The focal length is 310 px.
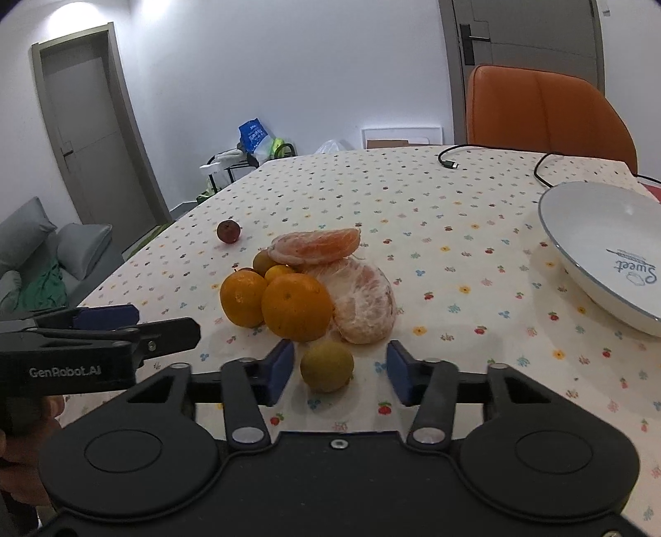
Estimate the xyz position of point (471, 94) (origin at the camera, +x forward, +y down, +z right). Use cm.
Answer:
(49.2, -35.1, 25.9)

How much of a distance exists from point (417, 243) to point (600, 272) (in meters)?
0.161

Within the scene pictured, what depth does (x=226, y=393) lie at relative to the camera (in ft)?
0.244

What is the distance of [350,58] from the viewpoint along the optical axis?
1412 millimetres

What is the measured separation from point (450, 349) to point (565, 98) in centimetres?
71.1

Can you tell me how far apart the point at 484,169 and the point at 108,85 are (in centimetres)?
291.4

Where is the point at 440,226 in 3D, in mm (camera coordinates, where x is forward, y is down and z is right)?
(271, -43, 92)

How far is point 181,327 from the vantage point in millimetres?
150

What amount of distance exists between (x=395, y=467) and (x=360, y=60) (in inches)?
71.49

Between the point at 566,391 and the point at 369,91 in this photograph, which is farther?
the point at 369,91

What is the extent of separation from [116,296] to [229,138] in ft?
6.767

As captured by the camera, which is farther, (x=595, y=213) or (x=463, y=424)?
(x=595, y=213)

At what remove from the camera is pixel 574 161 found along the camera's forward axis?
0.368 meters

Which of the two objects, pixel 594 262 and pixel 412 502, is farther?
pixel 594 262

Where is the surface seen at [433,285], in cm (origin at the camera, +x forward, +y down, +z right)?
(21.0, 0.8, 6.6)

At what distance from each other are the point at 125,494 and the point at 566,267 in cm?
23.5

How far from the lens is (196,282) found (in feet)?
0.888

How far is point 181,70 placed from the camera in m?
1.725

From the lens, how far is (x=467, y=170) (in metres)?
0.379

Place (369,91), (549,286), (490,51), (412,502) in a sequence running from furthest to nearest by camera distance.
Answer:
(369,91) > (490,51) > (549,286) > (412,502)

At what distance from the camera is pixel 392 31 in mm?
1237

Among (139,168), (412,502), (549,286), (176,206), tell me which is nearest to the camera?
(412,502)

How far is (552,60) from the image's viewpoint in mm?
988
